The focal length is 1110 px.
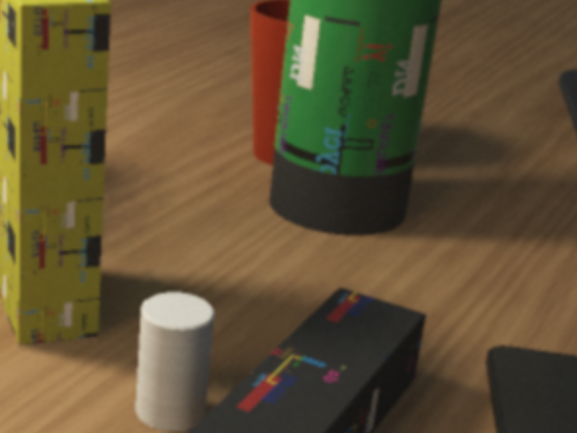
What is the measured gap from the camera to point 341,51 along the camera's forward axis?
2.157ft

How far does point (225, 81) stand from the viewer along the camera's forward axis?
969 millimetres

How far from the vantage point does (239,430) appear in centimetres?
43.7

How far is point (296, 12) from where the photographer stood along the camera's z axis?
67.2cm

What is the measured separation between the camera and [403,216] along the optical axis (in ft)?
2.391

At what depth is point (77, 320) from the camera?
0.549 meters
